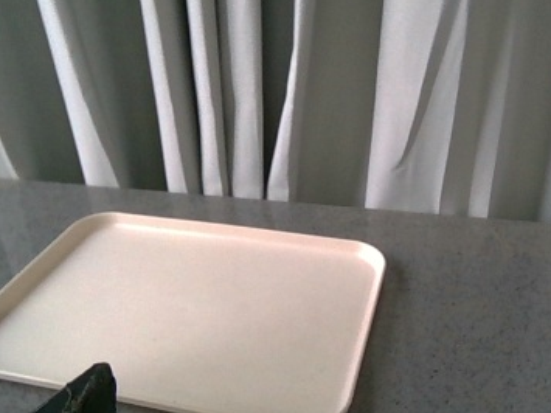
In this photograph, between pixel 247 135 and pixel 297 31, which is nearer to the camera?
pixel 297 31

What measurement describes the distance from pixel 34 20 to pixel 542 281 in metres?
0.567

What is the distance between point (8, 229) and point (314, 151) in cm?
32.3

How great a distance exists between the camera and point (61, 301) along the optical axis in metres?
0.531

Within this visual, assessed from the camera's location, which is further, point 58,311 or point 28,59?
point 28,59

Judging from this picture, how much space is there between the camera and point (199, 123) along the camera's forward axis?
0.661 metres

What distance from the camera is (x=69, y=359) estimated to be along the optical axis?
1.533ft

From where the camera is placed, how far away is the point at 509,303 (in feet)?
1.648

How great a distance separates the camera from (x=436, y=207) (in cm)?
62.2

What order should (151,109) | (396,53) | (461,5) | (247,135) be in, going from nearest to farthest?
(461,5), (396,53), (247,135), (151,109)

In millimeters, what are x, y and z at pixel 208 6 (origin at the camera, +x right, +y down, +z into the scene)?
(-60, -181, 581)

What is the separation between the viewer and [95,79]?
0.665 m

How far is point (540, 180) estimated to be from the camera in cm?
61.3

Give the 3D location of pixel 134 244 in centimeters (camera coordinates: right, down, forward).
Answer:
(-13.6, 3.7, 61.0)

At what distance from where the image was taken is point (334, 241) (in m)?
0.576

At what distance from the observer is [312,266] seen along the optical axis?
56.0 centimetres

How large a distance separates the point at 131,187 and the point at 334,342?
0.366 metres

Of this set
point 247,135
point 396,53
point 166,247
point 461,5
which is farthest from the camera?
point 247,135

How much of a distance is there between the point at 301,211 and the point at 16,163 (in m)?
0.345

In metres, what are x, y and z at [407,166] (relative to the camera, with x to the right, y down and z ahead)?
(0.130, -0.039, 0.604)

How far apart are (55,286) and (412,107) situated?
1.165ft

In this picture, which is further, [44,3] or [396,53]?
[44,3]

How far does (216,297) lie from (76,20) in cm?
31.1
